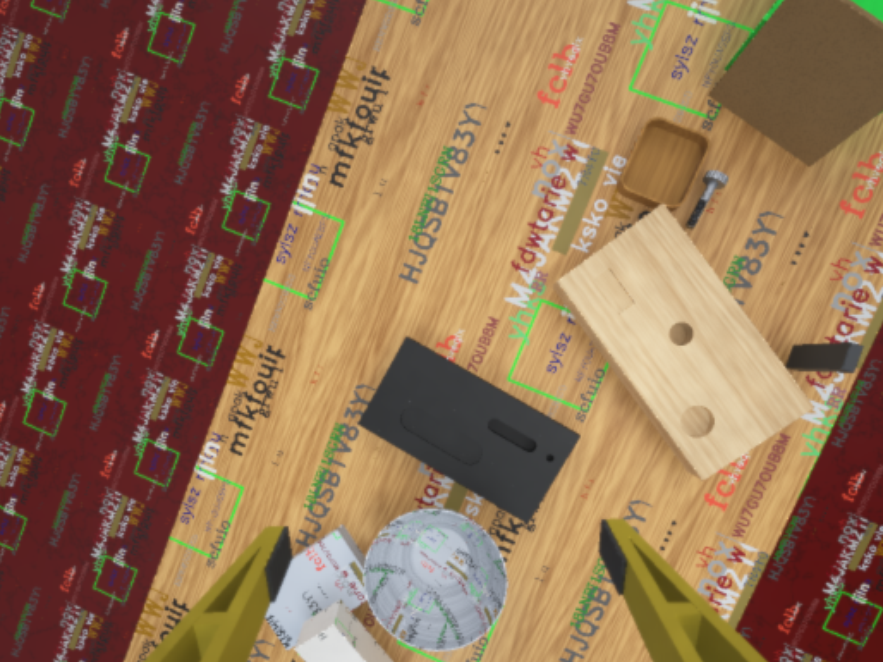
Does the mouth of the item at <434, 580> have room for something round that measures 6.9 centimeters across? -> yes
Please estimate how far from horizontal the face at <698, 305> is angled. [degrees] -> 0
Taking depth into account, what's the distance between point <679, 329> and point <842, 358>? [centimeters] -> 11.4
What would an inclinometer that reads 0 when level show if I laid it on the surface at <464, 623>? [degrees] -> 63
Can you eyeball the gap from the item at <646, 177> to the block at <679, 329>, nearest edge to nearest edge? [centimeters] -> 0.6
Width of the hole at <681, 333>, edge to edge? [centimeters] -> 1.9
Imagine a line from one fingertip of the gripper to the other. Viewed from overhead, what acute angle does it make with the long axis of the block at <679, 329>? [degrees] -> 55
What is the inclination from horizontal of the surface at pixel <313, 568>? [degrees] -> 0
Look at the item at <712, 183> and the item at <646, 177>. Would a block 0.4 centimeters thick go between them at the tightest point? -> yes
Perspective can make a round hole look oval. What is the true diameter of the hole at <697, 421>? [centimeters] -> 2.7
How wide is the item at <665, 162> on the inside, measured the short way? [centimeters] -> 5.4
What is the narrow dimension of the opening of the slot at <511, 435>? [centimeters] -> 1.2
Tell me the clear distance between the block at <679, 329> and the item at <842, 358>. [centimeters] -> 1.4
